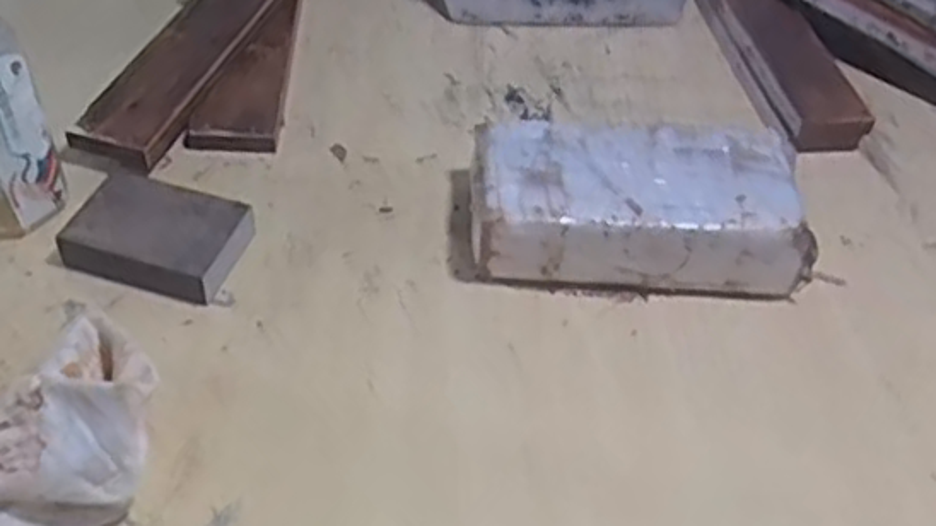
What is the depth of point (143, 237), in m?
0.589
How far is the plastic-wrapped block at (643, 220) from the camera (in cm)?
62.9
